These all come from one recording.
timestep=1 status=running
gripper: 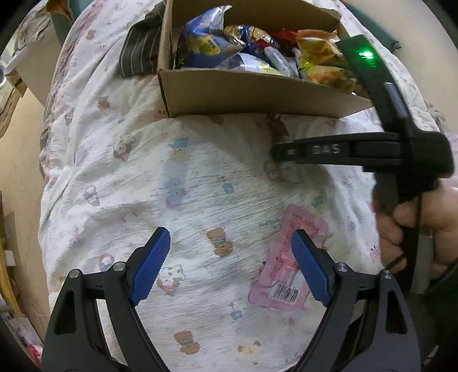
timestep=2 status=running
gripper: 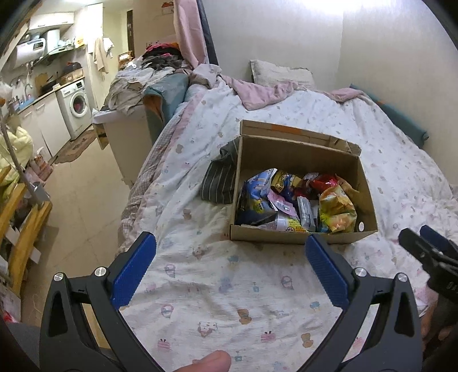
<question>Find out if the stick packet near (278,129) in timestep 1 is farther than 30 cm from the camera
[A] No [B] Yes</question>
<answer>A</answer>
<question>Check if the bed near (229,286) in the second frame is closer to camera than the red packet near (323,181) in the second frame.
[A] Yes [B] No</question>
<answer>A</answer>
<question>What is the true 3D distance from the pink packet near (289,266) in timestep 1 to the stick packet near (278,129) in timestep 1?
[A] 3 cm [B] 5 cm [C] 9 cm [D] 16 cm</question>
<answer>D</answer>
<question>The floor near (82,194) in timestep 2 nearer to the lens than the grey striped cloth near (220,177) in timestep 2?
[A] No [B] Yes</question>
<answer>A</answer>
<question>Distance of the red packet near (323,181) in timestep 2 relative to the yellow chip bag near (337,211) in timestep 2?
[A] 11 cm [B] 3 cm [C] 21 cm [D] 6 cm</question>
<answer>A</answer>
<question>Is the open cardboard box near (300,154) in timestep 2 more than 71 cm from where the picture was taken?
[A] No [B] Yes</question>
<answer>A</answer>
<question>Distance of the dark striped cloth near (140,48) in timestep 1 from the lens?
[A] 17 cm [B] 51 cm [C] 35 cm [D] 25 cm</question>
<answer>A</answer>
